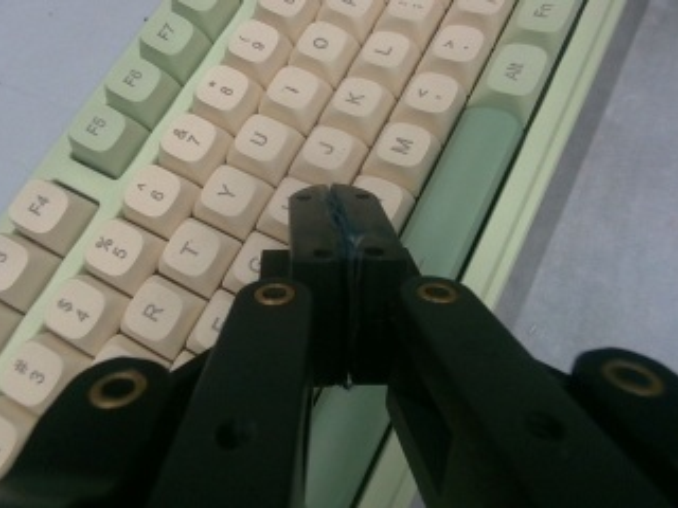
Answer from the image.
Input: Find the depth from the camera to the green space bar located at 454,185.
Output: approximately 12.4 cm
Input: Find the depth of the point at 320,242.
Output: approximately 8.8 cm
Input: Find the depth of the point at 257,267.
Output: approximately 11.9 cm
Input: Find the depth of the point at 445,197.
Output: approximately 12.3 cm
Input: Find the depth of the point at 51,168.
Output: approximately 13.7 cm
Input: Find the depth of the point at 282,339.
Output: approximately 6.7 cm
